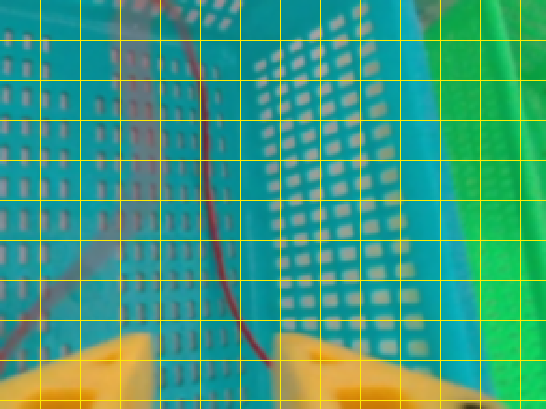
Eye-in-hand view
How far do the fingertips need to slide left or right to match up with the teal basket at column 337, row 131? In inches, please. right 2.5 inches
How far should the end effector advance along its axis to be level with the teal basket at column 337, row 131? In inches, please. about 6.0 inches
